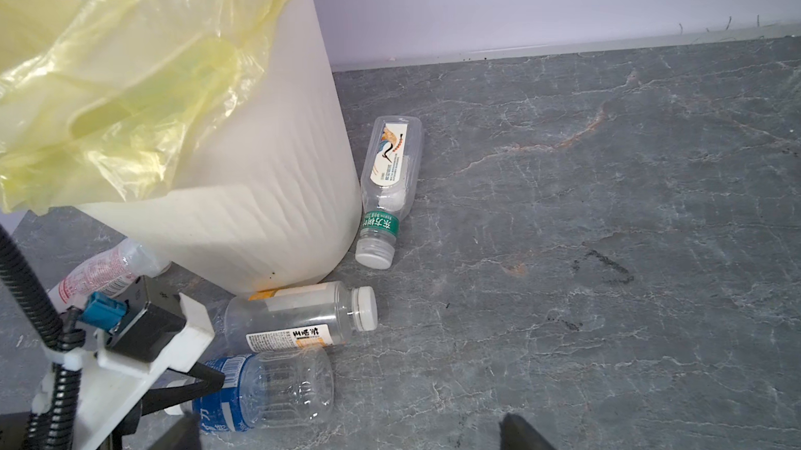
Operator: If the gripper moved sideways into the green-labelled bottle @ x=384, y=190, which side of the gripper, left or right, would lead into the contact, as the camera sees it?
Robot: right
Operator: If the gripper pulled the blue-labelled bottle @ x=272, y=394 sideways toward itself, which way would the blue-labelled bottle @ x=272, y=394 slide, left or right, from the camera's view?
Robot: right
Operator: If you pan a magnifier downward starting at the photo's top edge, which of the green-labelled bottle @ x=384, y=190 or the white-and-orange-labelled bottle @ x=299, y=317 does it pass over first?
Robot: the green-labelled bottle
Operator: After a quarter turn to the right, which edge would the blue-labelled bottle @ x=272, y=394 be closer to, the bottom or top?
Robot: top
